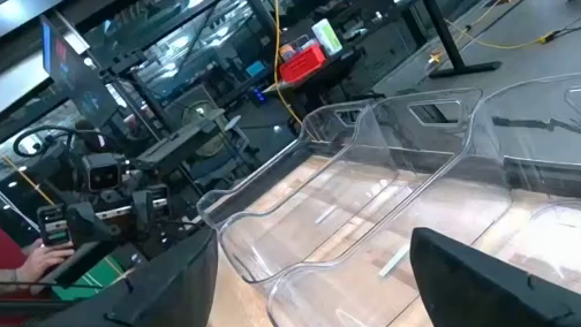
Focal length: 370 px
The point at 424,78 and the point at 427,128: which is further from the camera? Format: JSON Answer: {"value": "point at 424,78"}
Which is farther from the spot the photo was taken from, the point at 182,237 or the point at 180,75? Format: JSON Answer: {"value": "point at 180,75"}
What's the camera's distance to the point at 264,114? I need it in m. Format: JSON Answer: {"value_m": 2.98}
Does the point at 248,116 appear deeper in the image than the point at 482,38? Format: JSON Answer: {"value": true}
